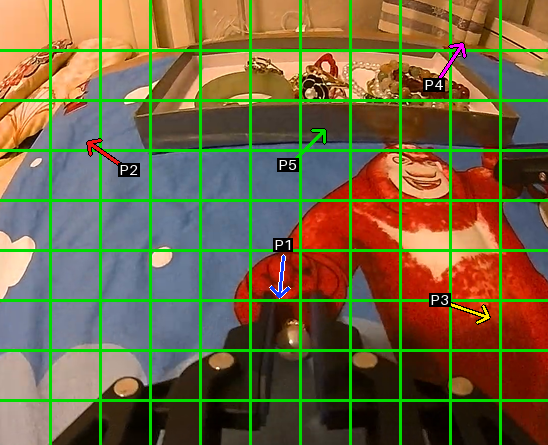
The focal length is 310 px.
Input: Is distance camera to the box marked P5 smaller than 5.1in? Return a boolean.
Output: False
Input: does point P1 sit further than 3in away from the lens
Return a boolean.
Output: True
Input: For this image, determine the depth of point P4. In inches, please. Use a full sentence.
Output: The distance from the camera to point P4 is 17.0in.
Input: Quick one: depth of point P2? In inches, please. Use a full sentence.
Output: The depth of point P2 is 9.1in.
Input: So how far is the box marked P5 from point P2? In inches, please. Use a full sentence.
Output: A straight line from the box marked P5 to point P2 would be 7.8in long.
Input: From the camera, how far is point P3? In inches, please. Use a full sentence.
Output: Point P3 appears at a camera distance of 4.4in.
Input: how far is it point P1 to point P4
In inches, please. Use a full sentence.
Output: The Euclidean distance from point P1 to point P4 measures 22.9in.
